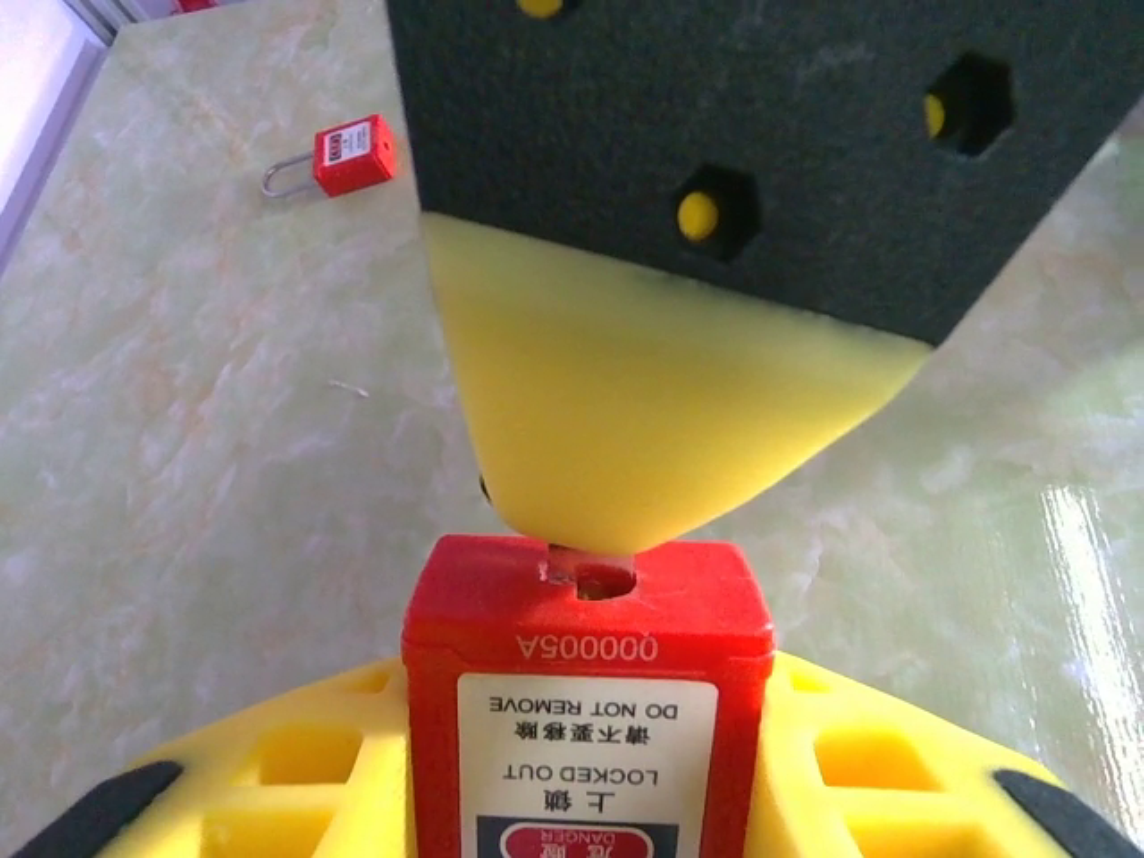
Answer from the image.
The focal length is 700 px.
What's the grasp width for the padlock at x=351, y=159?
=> 4.1 centimetres, roughly.
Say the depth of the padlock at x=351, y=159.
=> Roughly 42.7 centimetres from the viewpoint.
